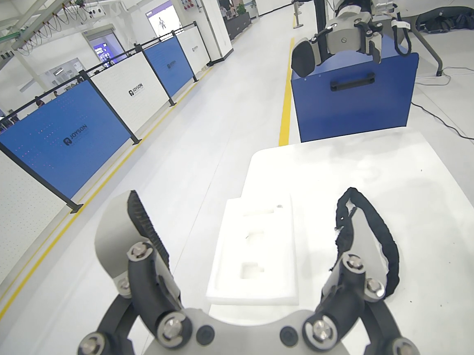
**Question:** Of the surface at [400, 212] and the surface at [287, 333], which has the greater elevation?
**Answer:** The surface at [287, 333].

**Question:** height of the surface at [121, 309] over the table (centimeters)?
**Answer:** 38.2 centimetres.

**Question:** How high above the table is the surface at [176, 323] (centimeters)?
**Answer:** 39.0 centimetres.

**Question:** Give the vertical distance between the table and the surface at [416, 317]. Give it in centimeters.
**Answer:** 0.0 centimetres.

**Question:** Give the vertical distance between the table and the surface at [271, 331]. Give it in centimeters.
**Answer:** 38.0 centimetres.

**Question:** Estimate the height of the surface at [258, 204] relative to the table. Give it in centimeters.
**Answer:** 3.4 centimetres.

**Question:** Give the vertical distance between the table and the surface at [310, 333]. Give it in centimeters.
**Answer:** 37.9 centimetres.

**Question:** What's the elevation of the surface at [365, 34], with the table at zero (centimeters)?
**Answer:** 37.2 centimetres.

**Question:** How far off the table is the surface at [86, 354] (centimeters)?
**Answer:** 39.0 centimetres.

